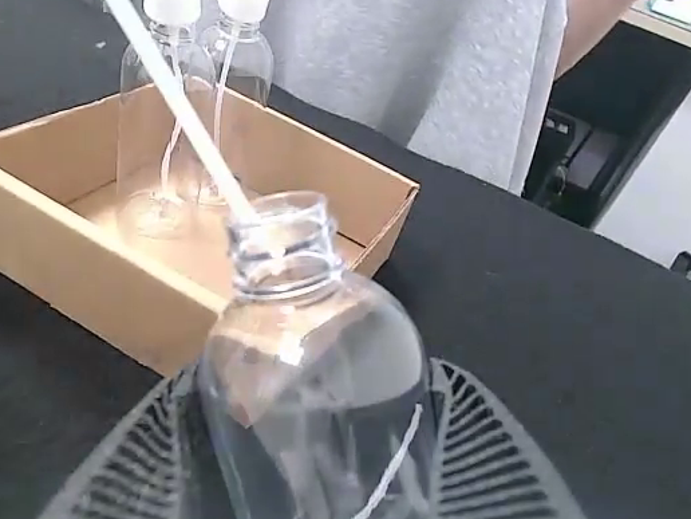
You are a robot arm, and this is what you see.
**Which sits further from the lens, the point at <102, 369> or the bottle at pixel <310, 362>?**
The point at <102, 369>

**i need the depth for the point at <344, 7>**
19.2 inches

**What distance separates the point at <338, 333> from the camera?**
4.2 inches

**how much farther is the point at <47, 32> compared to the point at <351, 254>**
3.3 inches

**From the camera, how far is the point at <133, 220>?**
11.8 inches

